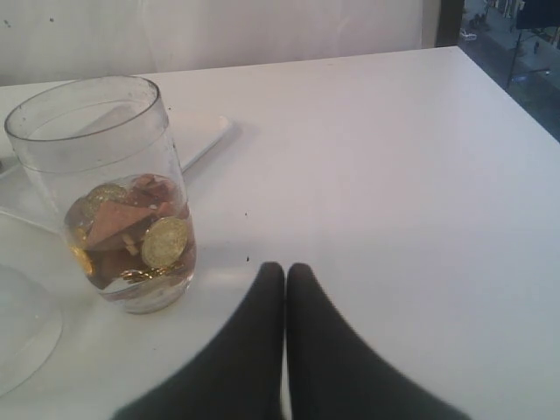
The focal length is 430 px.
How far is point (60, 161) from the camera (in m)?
0.226
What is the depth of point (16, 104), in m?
0.672
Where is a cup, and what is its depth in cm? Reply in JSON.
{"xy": [92, 140], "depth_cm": 22.5}
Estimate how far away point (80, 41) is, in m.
0.723
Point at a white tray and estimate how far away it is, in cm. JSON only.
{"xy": [197, 130], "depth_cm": 54.8}
